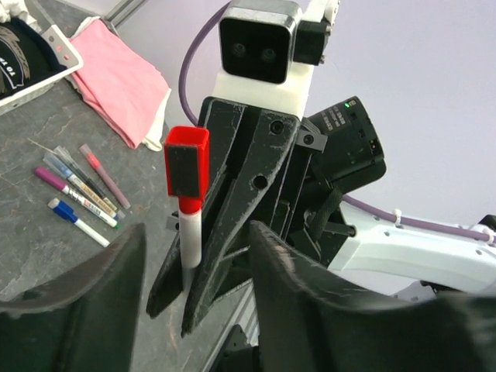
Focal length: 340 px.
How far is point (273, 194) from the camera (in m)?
0.195
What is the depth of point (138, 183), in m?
0.598
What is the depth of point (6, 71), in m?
0.349
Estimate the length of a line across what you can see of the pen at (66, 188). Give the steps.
True size ~ 13.5 cm
Edge pixels: (36, 168), (117, 223)
Size in pixels = sqrt((117 - 36)**2 + (223 - 168)**2) = 98 px
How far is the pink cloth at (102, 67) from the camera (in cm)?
60.5
